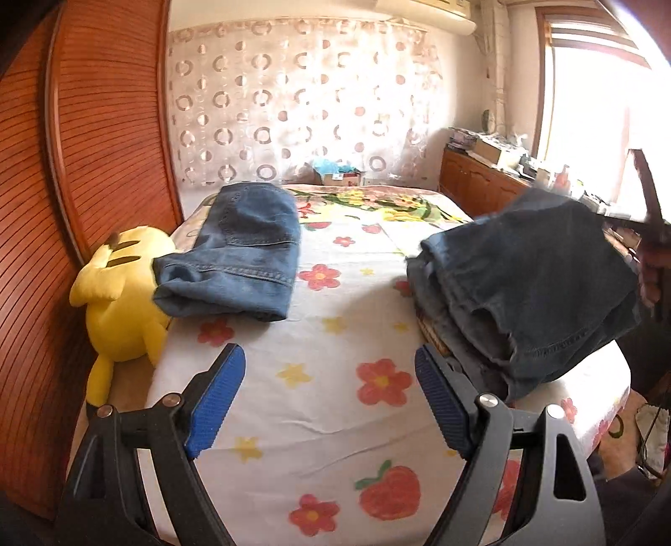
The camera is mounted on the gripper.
1. Pixel (122, 167) nearer to the lens than pixel (142, 305)?
Options: Yes | No
No
2. Is the camera closer to pixel (185, 285) than to pixel (534, 154)?
Options: No | Yes
Yes
3. Could you estimate how far pixel (278, 452) is from the camera?
Options: 8.4cm | 4.1cm | 17.1cm
17.1cm
4. What distance is there between pixel (185, 285) and pixel (534, 154)?
Options: 158.3cm | 230.9cm
230.9cm
5. What is the distance between the camera and pixel (189, 366)?
Options: 22.8cm | 39.6cm
22.8cm
